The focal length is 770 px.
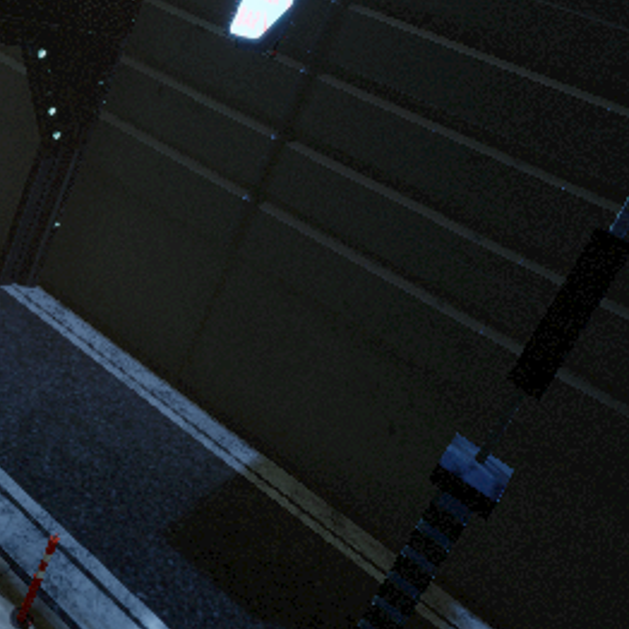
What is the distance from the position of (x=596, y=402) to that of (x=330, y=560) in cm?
346

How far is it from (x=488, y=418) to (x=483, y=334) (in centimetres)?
106

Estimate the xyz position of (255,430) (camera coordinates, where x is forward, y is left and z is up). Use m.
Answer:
(11.28, 0.90, -1.56)

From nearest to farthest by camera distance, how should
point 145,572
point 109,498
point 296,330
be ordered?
1. point 145,572
2. point 109,498
3. point 296,330

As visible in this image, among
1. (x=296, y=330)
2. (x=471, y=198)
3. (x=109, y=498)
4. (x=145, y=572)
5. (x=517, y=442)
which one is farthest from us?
(x=296, y=330)

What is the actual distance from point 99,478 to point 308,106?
522 cm

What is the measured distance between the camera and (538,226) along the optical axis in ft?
30.3

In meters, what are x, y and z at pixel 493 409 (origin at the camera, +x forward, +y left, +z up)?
(9.88, -1.93, -0.99)

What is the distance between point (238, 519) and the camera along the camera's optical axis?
9.66 m

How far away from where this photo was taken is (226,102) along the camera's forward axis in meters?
10.4

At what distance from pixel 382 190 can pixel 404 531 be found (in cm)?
429

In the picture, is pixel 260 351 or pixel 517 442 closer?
pixel 517 442

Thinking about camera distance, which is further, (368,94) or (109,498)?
(368,94)

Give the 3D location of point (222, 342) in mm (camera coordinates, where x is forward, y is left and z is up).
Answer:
(11199, 1361, -358)

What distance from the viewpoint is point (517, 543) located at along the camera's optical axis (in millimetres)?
10289

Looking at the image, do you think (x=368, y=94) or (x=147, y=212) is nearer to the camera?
(x=368, y=94)

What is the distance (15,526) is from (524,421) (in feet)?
18.7

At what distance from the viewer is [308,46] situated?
31.7 ft

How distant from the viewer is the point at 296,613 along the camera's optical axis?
8864mm

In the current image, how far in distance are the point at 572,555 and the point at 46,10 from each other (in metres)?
8.83

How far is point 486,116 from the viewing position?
360 inches

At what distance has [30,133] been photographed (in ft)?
38.6

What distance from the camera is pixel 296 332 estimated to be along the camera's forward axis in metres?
10.8
